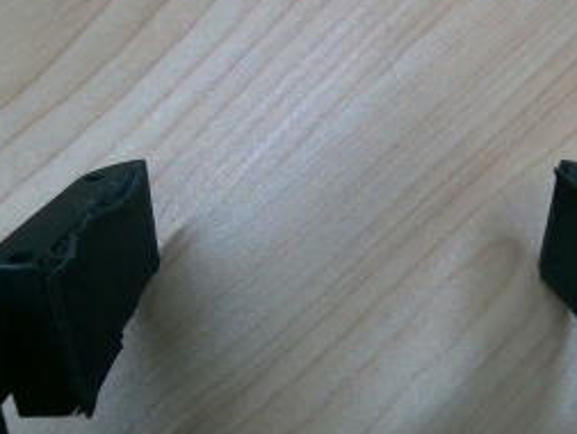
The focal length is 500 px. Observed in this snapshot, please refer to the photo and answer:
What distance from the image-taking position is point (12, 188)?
0.374ft

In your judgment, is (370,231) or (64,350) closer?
(64,350)

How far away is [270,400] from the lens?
0.095 m

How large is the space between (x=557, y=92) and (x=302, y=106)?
0.206ft

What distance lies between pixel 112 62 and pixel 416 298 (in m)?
0.093

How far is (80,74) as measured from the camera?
125mm

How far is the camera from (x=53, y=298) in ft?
0.205

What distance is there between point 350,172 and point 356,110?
0.017 m

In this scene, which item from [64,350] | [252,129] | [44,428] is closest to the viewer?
[64,350]

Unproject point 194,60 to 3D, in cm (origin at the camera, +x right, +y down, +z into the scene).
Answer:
(-2.3, -4.0, 12.6)

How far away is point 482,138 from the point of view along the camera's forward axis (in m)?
0.113

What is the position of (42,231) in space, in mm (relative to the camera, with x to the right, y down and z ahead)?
(-34, 2, 69)

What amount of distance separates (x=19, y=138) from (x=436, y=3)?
0.363 ft

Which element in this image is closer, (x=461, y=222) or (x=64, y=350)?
(x=64, y=350)

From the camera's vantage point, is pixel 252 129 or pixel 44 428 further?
pixel 252 129

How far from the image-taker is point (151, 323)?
10.3 centimetres

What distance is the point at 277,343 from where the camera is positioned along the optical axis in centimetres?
9.9

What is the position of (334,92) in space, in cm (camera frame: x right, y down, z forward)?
(1.1, -3.0, 12.0)

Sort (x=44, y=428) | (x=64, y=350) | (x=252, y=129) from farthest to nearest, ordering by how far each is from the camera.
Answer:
1. (x=252, y=129)
2. (x=44, y=428)
3. (x=64, y=350)

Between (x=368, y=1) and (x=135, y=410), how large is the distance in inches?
4.43

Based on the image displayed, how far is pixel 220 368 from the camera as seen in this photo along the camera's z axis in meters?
0.098

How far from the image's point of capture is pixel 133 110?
121mm

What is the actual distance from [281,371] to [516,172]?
0.068m
